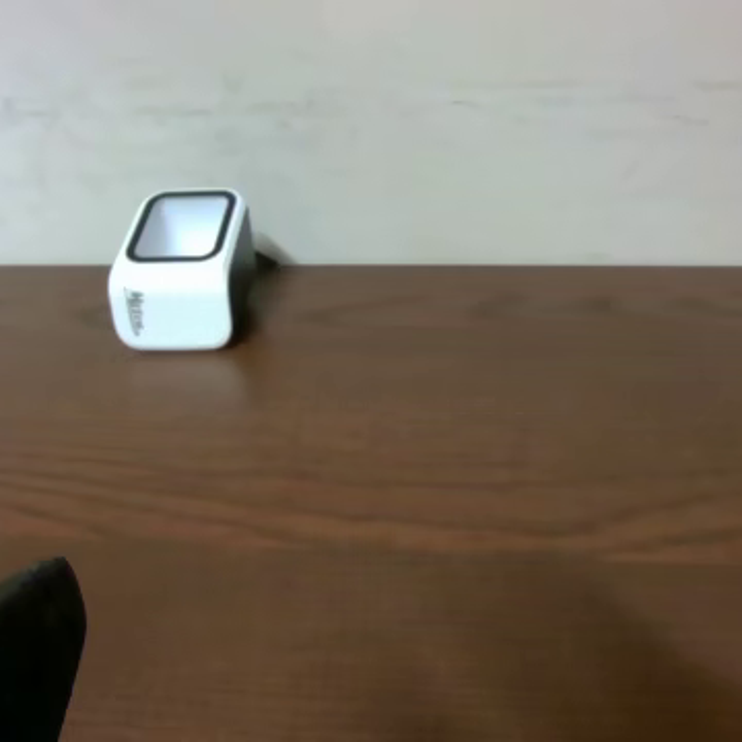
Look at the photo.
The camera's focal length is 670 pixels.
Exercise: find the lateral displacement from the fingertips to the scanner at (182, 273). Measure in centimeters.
left 16
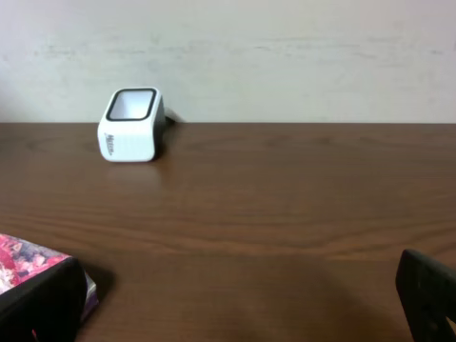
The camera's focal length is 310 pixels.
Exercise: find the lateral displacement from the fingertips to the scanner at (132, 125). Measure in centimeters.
left 16
